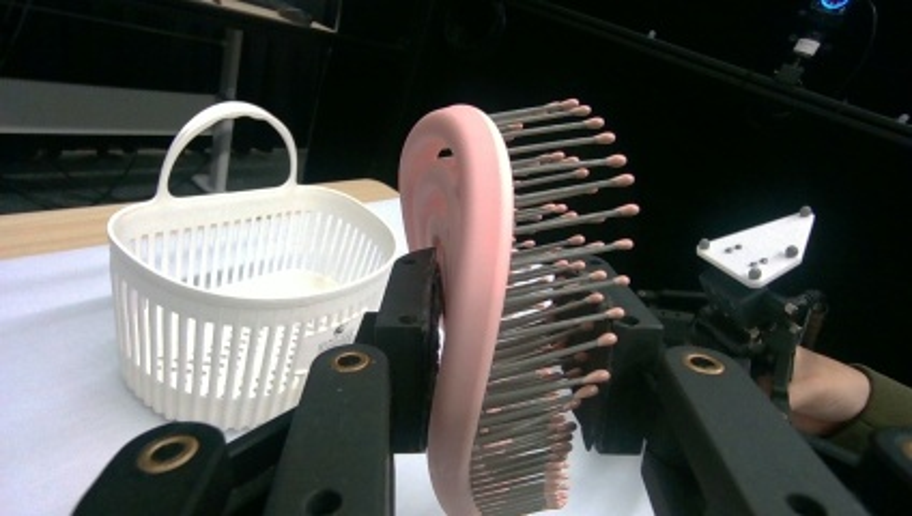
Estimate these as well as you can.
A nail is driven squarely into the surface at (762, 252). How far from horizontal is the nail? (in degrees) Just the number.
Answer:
50
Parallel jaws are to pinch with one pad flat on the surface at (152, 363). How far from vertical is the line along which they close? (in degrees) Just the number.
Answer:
89
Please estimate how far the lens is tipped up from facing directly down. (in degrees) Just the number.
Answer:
62
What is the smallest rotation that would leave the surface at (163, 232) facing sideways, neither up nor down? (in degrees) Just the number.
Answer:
1
